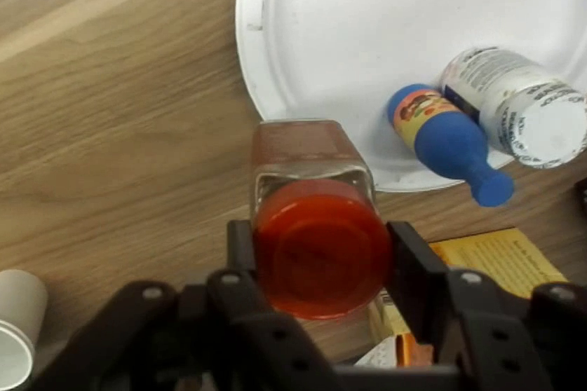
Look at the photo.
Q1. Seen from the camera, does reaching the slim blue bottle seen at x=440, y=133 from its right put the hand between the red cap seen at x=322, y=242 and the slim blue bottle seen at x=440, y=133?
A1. no

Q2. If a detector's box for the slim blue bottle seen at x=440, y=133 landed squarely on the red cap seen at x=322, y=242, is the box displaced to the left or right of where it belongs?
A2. left

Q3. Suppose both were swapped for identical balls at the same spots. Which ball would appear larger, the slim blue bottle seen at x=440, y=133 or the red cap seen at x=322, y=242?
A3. the red cap

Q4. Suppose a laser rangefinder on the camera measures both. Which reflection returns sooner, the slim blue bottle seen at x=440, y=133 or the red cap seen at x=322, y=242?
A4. the red cap

